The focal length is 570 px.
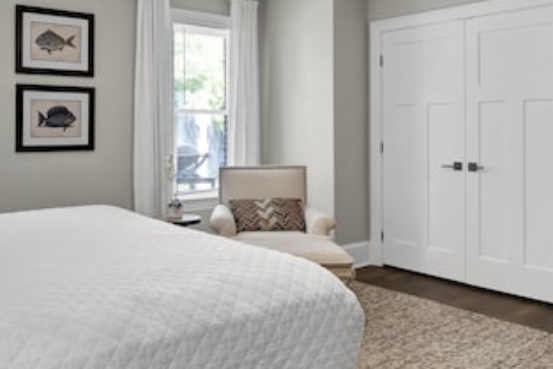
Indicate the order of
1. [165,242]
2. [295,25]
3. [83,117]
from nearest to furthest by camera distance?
1. [165,242]
2. [83,117]
3. [295,25]

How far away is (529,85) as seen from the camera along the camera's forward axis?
418 centimetres

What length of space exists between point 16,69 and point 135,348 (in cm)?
319

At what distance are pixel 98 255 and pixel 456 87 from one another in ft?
11.1

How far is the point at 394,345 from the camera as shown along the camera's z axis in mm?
3346

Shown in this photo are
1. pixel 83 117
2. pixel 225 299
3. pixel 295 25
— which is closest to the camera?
pixel 225 299

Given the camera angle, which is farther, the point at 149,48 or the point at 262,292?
the point at 149,48

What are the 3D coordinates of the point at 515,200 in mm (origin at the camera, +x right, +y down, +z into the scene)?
(1723, 99, 4345)

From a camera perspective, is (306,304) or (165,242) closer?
(306,304)

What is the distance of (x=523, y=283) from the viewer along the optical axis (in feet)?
14.3

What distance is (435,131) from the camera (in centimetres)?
475

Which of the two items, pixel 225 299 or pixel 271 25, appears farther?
pixel 271 25

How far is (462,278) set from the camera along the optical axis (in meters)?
4.70

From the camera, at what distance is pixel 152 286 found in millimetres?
1738

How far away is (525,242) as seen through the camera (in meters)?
4.31

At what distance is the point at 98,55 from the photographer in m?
4.39

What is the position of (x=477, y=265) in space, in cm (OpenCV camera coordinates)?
(153, 61, 460)

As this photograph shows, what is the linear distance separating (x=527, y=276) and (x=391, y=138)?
1.52 meters

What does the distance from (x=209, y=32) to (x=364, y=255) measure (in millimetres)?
2468

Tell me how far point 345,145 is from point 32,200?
260 centimetres

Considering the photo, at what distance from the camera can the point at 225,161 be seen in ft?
17.5

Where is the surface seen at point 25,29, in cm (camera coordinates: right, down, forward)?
(-185, -114, 398)

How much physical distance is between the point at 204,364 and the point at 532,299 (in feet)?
11.1
